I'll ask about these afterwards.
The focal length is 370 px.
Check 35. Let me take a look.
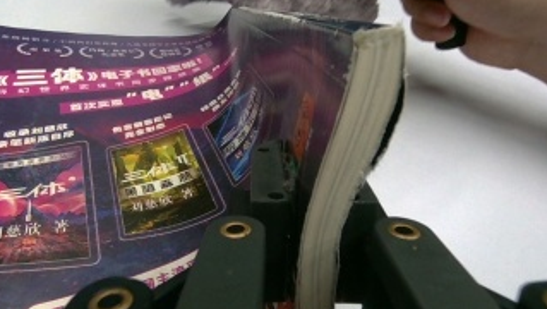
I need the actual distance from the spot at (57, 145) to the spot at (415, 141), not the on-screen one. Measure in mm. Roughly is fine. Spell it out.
Two hundred two millimetres.
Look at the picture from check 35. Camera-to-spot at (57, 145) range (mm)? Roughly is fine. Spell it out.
One hundred seventy-five millimetres.
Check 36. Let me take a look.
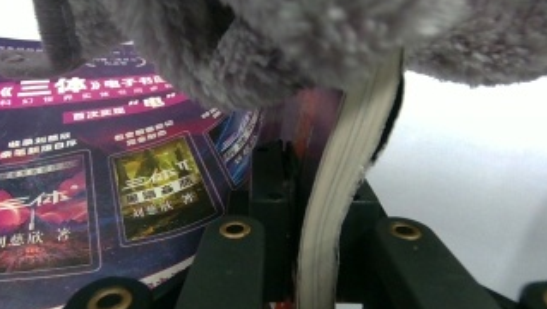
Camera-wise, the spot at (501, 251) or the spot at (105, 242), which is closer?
The spot at (105, 242).
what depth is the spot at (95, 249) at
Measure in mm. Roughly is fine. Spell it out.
One hundred forty-one millimetres.
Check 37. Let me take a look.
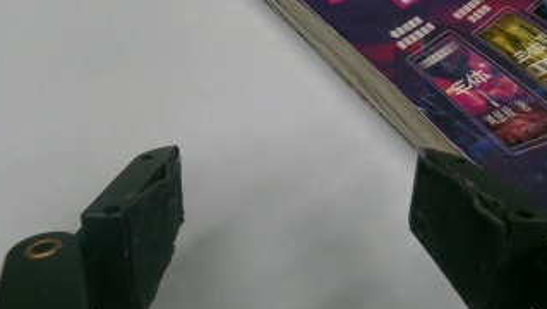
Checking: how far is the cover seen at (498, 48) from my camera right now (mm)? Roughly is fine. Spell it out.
One hundred seventy-eight millimetres.
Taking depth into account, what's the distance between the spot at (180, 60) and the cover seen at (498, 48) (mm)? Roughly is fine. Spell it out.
One hundred forty-eight millimetres.
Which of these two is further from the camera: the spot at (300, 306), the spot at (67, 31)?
The spot at (67, 31).
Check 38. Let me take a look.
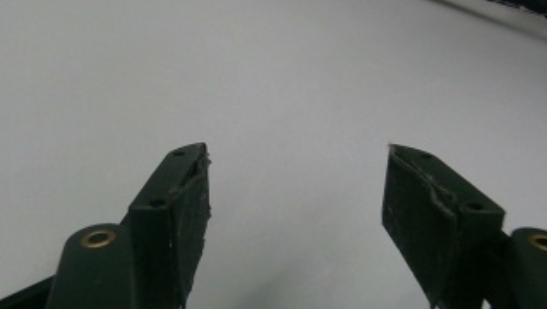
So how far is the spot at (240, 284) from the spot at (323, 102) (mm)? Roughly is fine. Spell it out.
One hundred eight millimetres.
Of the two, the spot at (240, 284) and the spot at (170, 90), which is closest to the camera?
The spot at (240, 284).
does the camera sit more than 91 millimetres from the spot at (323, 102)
Yes.
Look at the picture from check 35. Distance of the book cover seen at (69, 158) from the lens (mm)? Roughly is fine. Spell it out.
One hundred seventy millimetres.
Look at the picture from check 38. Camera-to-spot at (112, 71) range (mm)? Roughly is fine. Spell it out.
One hundred ninety-six millimetres.
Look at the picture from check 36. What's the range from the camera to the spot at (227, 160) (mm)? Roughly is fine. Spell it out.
One hundred eighty-four millimetres.
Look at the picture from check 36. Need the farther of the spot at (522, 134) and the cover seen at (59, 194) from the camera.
The spot at (522, 134).
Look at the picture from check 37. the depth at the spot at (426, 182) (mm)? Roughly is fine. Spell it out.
Eighty-eight millimetres.
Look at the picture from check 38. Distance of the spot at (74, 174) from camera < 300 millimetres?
Yes.
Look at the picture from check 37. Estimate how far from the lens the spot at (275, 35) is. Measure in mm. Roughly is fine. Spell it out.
One hundred seventy-five millimetres.
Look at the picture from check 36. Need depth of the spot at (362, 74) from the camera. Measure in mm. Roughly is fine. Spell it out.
Sixty-two millimetres.
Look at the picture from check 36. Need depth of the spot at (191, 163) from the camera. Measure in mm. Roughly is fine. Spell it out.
One hundred seventy-nine millimetres.
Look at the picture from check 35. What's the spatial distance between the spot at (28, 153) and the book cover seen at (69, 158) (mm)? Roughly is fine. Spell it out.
Nineteen millimetres.
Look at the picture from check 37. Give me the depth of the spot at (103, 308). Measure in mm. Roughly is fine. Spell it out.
Sixty-eight millimetres.
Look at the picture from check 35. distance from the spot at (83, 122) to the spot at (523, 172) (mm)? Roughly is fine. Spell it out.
Two hundred fifty-five millimetres.
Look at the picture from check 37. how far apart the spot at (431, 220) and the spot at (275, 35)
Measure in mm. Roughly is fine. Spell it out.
One hundred nineteen millimetres.
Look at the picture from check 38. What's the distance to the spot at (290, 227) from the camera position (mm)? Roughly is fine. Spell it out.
One hundred fifty millimetres.
